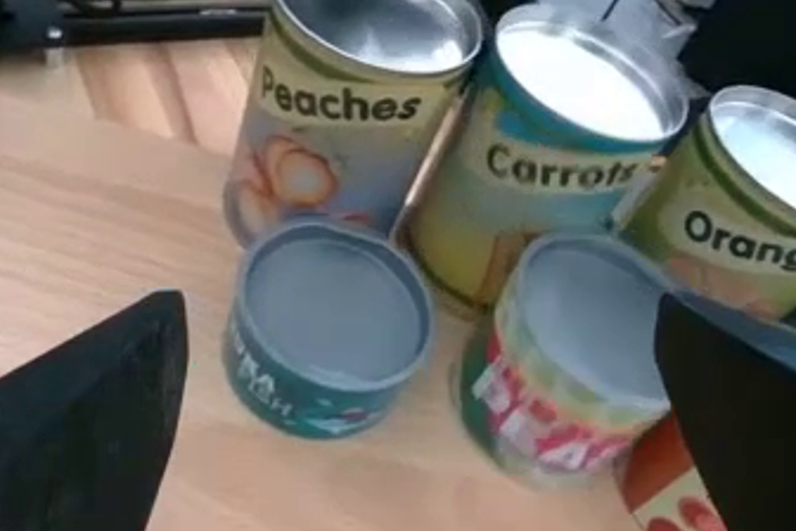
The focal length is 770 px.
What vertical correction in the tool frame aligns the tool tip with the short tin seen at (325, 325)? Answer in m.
0.066 down
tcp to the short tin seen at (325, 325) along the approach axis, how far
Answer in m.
0.108
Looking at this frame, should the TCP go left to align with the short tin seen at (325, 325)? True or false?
True
